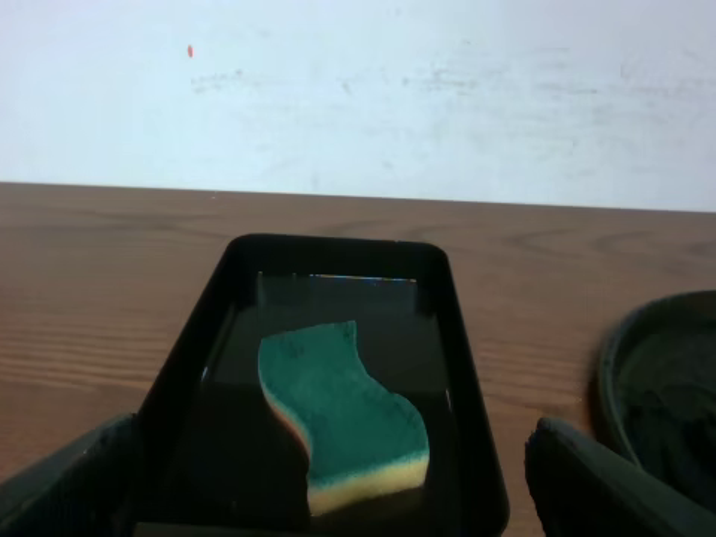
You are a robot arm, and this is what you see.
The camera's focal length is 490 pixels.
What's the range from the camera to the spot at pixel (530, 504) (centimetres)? 26.5 cm
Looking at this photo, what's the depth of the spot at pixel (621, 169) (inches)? 23.4 in
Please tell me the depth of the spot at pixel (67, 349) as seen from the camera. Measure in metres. 0.347 m
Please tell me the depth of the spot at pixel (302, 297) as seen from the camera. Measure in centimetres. 41.3 cm
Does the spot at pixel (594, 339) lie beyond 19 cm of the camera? yes
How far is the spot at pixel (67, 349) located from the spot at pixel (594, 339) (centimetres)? 40.5 cm
